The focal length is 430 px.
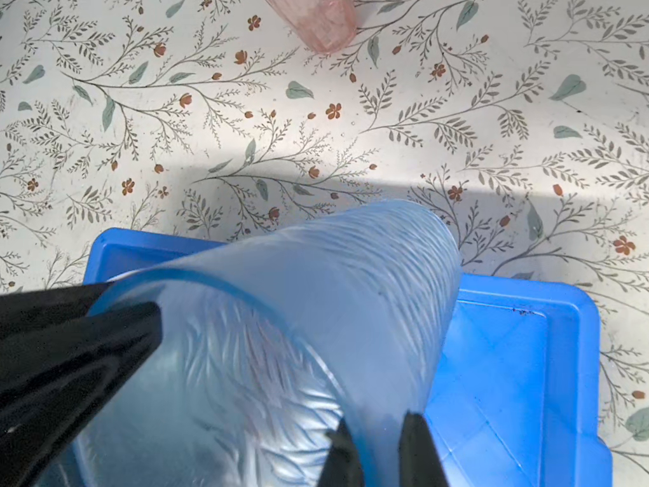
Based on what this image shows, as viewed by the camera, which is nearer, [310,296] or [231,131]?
[310,296]

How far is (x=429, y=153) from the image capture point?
14.77 inches

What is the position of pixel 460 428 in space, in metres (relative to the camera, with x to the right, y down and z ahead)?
(0.106, 0.132, 0.333)

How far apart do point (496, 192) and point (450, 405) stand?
0.166 meters

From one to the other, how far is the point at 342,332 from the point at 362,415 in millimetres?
16

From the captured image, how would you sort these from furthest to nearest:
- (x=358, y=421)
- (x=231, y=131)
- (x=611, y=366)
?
(x=231, y=131)
(x=611, y=366)
(x=358, y=421)

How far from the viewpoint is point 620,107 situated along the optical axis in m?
0.321

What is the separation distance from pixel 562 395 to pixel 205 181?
0.362 m

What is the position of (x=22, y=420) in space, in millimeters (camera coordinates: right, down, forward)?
(-63, 35, 106)

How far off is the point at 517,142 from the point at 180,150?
0.338 m

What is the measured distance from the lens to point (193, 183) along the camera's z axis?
1.504 ft

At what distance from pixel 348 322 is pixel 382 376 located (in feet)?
0.042

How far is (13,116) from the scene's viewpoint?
0.559 meters

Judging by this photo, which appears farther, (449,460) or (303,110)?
(303,110)

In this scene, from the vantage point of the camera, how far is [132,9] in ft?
1.715

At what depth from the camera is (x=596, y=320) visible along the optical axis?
0.231 metres

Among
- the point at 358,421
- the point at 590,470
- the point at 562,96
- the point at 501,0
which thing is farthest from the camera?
the point at 501,0

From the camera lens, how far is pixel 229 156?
1.470 ft

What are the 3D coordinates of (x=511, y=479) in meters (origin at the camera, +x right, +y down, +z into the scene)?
(0.139, 0.161, 0.317)

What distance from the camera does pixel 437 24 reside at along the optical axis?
38.8 cm

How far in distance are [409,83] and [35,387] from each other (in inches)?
14.40

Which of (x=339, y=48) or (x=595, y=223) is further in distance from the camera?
(x=339, y=48)

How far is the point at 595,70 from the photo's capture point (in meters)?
0.331
